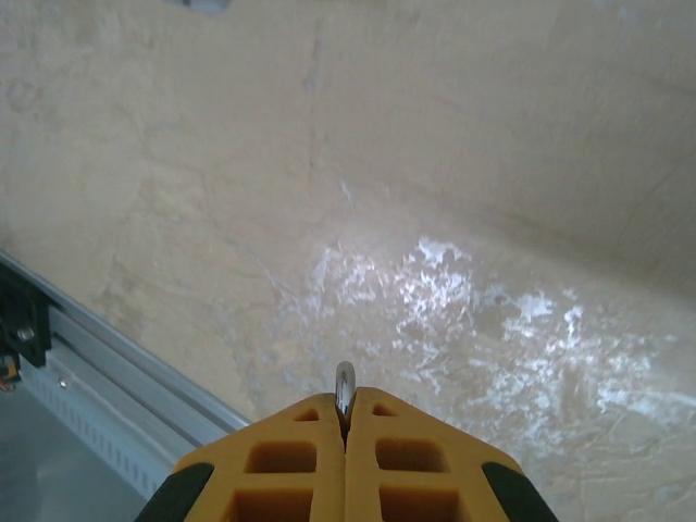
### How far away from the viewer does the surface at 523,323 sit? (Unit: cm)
That's 14.6 centimetres.

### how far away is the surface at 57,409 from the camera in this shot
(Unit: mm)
374 millimetres or so.

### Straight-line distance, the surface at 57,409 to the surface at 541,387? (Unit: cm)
About 40.3 centimetres.

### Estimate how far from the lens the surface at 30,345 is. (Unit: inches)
It's about 14.0 inches away.

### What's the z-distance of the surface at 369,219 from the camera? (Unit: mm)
Maybe 169 millimetres.

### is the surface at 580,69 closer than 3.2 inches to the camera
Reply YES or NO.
NO

